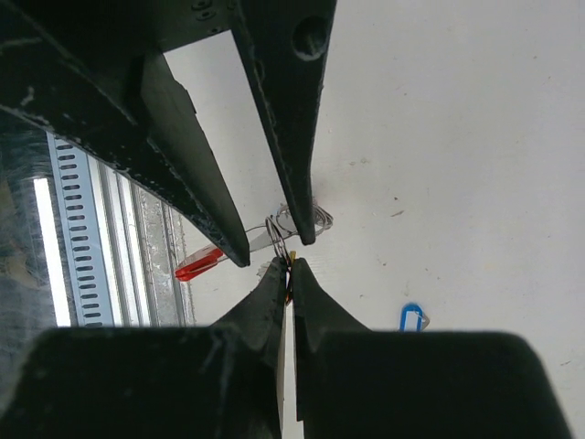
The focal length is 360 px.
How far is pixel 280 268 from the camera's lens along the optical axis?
12.7cm

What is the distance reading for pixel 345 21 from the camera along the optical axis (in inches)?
14.45

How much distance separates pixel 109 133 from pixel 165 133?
13 millimetres

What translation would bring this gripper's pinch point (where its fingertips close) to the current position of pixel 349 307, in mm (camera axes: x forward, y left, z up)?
(243, -63, -77)

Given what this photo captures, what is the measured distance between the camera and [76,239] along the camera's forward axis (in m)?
0.379

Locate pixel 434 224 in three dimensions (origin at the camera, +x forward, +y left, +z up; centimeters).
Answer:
(38.8, -15.4, -0.3)

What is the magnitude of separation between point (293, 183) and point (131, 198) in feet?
1.065

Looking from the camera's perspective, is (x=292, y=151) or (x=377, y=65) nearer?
(x=292, y=151)

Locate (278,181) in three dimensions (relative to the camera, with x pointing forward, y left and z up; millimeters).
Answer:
(377, 16, 43)

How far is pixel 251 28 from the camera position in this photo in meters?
0.063

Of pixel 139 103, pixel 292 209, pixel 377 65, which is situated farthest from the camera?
pixel 377 65

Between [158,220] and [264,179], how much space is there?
122mm

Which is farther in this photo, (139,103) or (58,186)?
(58,186)

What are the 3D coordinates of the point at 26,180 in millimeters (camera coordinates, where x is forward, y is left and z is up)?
(373, 284, 44)

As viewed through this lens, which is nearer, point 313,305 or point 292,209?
point 313,305

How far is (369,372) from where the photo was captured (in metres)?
0.032

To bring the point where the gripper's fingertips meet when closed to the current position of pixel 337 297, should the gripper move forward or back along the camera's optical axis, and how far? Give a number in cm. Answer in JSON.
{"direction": "forward", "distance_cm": 24.2}

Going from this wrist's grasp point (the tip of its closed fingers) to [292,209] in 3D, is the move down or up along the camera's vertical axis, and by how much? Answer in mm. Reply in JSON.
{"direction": "up", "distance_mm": 22}

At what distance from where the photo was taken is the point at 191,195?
0.098 m

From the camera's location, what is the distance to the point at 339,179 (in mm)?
380

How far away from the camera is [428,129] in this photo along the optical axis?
37.9 centimetres

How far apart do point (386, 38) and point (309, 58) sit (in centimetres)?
35.0

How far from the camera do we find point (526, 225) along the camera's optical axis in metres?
0.391

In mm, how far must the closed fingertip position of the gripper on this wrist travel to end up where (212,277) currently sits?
255

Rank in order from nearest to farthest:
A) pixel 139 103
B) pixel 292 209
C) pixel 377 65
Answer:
1. pixel 139 103
2. pixel 292 209
3. pixel 377 65

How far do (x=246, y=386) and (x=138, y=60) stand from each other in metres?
0.071

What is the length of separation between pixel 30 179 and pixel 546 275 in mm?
573
